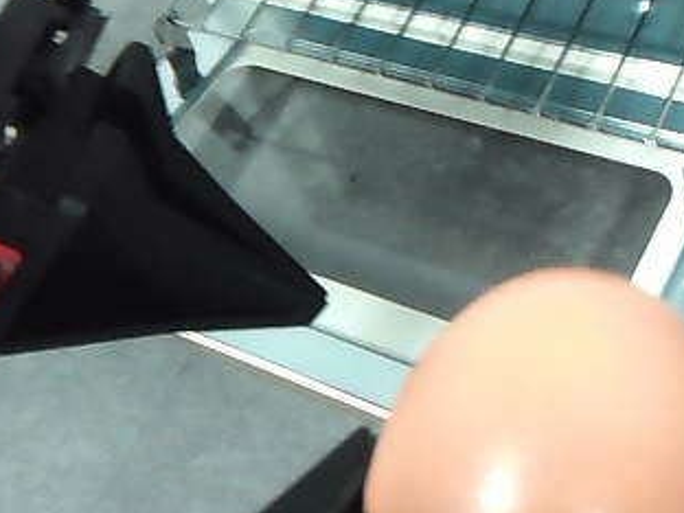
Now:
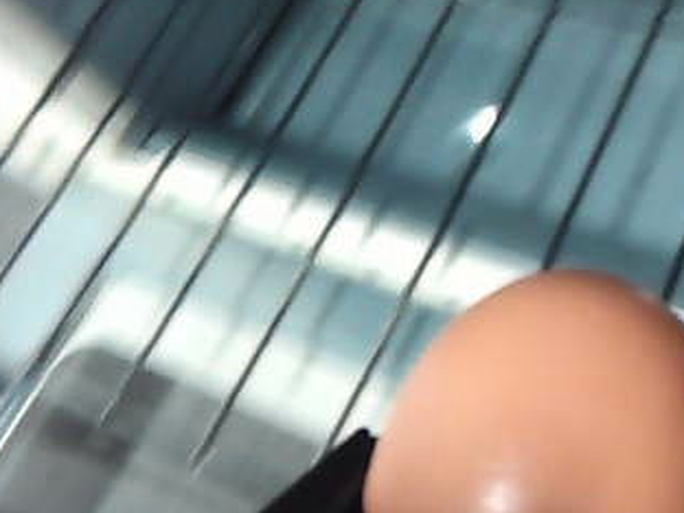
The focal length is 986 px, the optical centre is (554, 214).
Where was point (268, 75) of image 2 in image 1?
out of view
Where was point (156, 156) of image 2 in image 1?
out of view
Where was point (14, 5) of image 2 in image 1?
out of view
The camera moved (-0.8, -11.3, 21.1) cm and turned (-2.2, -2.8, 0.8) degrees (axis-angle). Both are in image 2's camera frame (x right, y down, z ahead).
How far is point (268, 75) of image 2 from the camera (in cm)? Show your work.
Match in image 1: out of view, so can't triangulate
Estimated depth: about 29.3 cm
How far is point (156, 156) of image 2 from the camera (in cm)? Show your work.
Match in image 1: out of view, so can't triangulate
Estimated depth: about 26.1 cm
